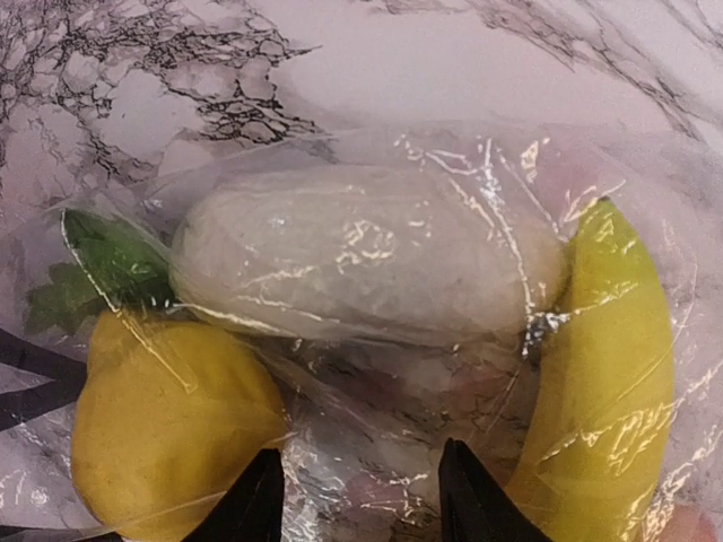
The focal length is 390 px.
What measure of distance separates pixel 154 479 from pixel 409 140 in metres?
0.145

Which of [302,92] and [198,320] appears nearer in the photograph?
[198,320]

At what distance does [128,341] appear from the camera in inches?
4.13

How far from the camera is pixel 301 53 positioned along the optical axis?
15.5 centimetres

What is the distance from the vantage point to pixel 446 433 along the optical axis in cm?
13.4

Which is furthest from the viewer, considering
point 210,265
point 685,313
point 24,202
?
point 24,202

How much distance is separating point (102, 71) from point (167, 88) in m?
0.053

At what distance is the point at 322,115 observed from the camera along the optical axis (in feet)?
0.493

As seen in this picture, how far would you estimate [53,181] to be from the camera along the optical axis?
15.7 centimetres

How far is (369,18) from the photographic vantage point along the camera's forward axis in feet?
0.508

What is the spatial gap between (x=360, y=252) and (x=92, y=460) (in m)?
0.100

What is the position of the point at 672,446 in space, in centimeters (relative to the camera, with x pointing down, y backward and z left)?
(8.3, -12.5, -14.9)

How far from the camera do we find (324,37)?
6.10 inches

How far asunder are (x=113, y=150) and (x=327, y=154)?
0.343ft

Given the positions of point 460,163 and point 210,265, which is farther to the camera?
point 460,163

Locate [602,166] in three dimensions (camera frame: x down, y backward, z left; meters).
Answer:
(-0.044, -0.141, -0.108)

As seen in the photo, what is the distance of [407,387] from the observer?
137 millimetres
